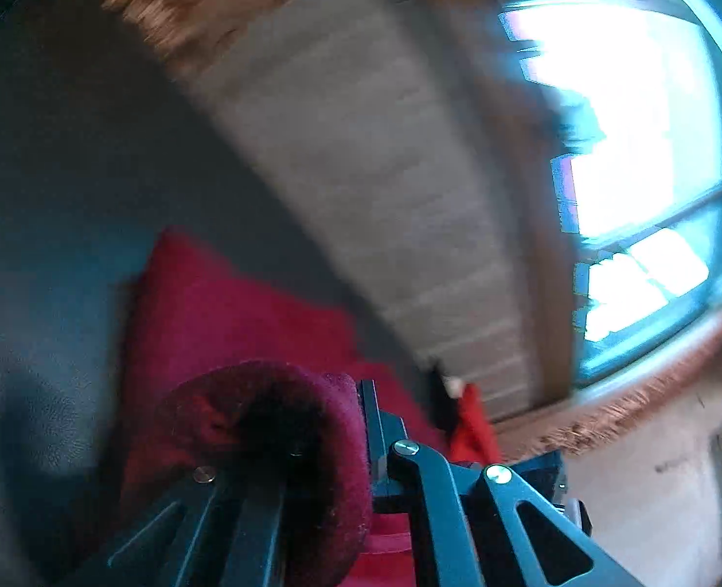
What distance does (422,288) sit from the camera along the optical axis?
24.37 inches

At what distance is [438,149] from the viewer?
420 mm

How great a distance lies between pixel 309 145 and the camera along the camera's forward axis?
1.367 feet

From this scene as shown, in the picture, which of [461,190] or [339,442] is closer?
[339,442]

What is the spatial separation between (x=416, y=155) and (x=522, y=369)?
74.6cm

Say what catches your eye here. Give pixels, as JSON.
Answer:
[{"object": "maroon garment", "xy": [240, 327]}, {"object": "dark tabletop", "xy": [54, 186]}]

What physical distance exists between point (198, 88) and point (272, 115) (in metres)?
0.131

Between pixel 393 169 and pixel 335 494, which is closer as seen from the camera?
pixel 335 494

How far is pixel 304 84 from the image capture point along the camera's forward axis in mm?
347

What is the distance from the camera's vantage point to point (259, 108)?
0.367m

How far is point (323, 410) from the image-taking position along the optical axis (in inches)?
2.81

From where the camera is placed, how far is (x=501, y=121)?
379 millimetres

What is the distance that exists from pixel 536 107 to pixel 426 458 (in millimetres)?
519

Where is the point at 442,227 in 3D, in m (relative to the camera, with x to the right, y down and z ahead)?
(0.147, -0.119, 0.520)

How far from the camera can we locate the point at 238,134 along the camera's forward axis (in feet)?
1.286

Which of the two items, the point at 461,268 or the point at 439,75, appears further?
the point at 461,268

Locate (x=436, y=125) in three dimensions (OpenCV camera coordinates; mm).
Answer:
(115, -252, 393)

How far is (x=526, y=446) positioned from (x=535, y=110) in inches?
39.42
